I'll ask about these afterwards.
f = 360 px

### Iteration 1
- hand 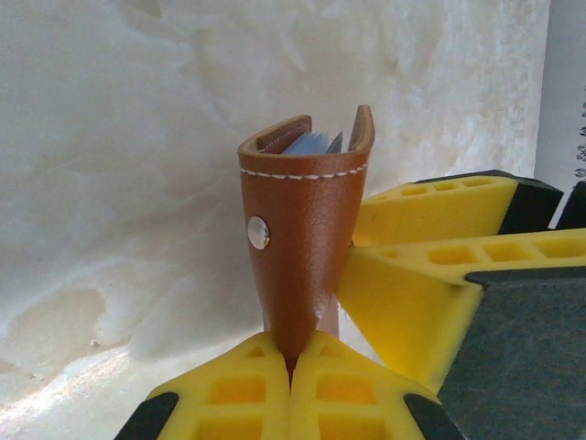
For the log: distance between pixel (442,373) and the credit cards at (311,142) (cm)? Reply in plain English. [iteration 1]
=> Straight line: 7.6cm.

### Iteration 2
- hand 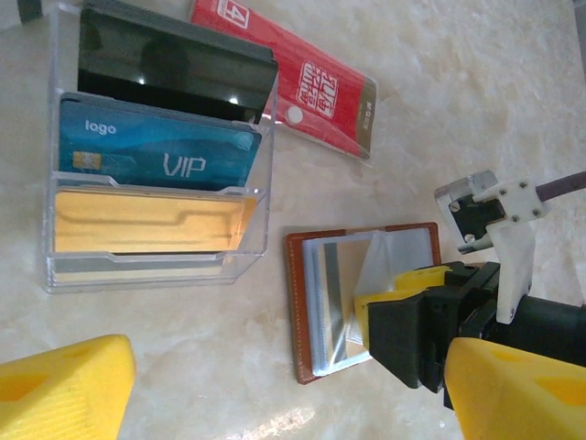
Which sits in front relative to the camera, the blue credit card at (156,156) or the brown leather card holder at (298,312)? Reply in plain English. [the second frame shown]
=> The blue credit card is nearer the lens.

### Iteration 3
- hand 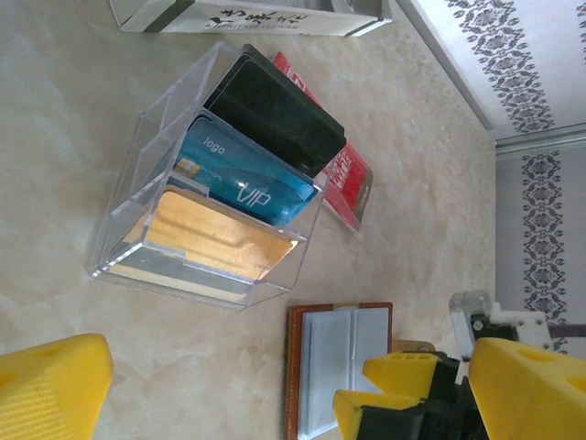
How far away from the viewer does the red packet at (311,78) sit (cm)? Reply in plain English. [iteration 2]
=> The red packet at (311,78) sits about 27.4cm away.
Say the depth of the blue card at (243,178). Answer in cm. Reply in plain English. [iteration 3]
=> Maybe 19.4cm.
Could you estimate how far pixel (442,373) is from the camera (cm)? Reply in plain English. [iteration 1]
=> That's 8.0cm.
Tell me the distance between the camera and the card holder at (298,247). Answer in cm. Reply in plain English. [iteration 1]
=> Somewhere near 7.1cm.
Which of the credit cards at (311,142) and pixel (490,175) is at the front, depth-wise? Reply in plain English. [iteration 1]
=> Should be the credit cards at (311,142).
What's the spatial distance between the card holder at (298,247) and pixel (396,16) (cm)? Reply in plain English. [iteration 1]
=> They're about 20.1cm apart.
